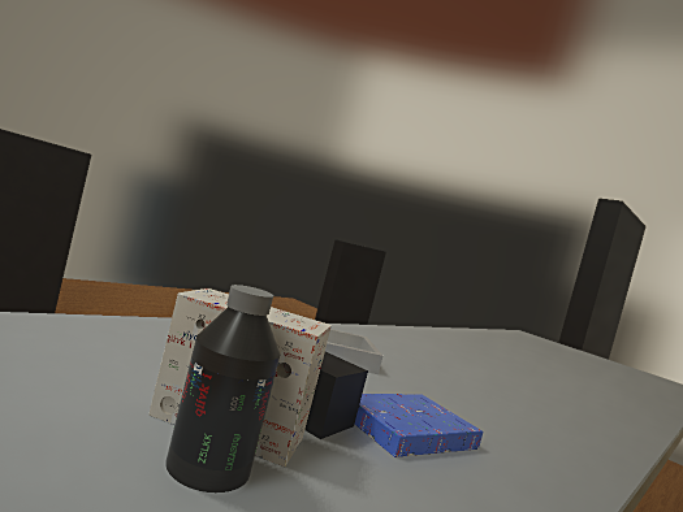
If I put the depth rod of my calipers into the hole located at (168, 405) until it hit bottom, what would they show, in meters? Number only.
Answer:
0.004
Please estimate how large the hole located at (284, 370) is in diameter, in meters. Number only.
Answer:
0.012
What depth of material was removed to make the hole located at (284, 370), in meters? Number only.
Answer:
0.018
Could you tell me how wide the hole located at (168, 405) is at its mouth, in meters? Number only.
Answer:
0.015
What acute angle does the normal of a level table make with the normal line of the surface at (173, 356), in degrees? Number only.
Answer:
90
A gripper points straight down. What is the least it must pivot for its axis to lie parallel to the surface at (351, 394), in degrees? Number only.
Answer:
0
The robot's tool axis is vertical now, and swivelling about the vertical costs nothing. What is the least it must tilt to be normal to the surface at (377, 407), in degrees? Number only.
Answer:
0
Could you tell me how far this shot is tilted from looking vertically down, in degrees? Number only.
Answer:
87
